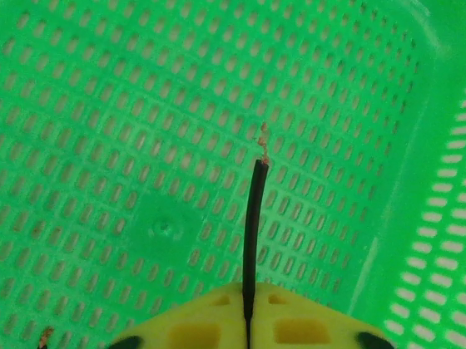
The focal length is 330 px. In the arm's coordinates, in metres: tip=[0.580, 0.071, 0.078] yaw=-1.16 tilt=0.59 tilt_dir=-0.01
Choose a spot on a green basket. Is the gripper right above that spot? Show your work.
Green basket: at (102, 105)
Where the gripper would land: (249, 300)
Gap right in the picture ≈ -0.048 m
Gap up in the picture ≈ 0.068 m
Picture right, in the arm's axes = (cos(yaw), sin(yaw)) = (cos(-1.16), sin(-1.16)) = (0.399, -0.917)
Picture up, in the arm's axes = (-sin(yaw), cos(yaw)) = (0.917, 0.399)
Move = gap right × picture right + gap up × picture up = -0.048 × (0.399, -0.917) + 0.068 × (0.917, 0.399) = (0.043, 0.071) m
Target = tip + move = (0.580, 0.071) + (0.043, 0.071) = (0.623, 0.142) m
Length of the move = √(0.043² + 0.071²) = 0.083 m
Lined up (within 0.02 m)? 0.083 ≥ 0.02, so no
